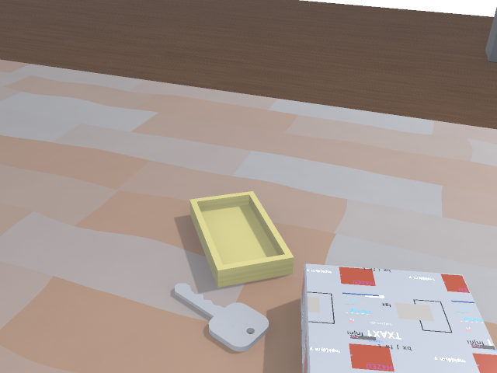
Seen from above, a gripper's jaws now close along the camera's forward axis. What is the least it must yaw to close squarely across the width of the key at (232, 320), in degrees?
39 degrees.

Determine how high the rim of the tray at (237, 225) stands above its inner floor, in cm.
0.8 cm.

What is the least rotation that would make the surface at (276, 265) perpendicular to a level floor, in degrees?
0 degrees.

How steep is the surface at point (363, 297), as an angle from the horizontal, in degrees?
0 degrees.

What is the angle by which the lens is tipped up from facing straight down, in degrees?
60 degrees.

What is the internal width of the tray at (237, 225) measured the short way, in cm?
3.6 cm.

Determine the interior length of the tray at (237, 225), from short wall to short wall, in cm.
6.7 cm.

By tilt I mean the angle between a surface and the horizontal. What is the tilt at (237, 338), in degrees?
0 degrees.

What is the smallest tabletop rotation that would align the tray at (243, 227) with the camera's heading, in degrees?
18 degrees.

